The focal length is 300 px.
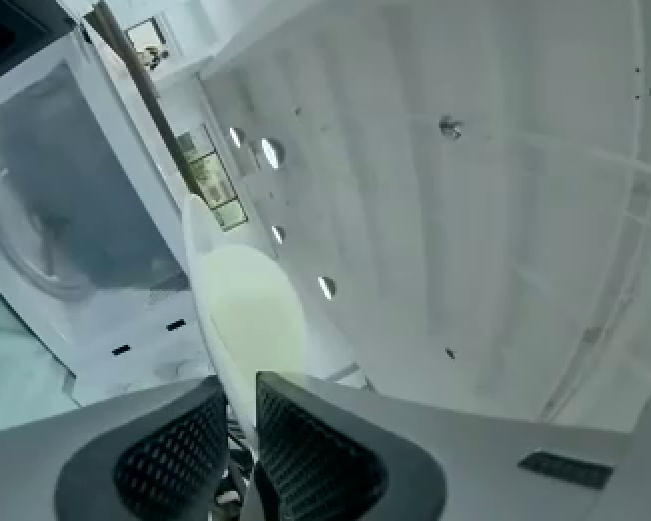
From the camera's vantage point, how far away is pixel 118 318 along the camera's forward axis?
12.13 inches

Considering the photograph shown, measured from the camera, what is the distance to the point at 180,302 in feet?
1.044

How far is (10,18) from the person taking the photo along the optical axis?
0.086 m

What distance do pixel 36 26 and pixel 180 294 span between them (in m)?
0.295

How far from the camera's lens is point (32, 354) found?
0.787ft

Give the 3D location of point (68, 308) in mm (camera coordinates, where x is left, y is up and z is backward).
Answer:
(312, -69, -287)

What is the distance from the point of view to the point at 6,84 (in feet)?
0.450

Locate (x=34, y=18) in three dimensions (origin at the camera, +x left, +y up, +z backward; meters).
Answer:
(0.181, 0.164, -0.102)

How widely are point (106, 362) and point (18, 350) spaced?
108mm

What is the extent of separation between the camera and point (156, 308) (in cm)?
30.8

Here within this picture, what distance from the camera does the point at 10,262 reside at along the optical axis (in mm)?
210

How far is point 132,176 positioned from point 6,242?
177mm

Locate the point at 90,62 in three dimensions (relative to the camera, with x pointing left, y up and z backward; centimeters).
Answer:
(18.6, 16.8, -17.0)

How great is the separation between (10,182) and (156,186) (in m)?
0.227

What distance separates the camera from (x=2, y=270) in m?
0.203

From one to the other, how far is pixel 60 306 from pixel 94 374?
9.7 cm

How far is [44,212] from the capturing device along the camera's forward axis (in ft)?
0.944
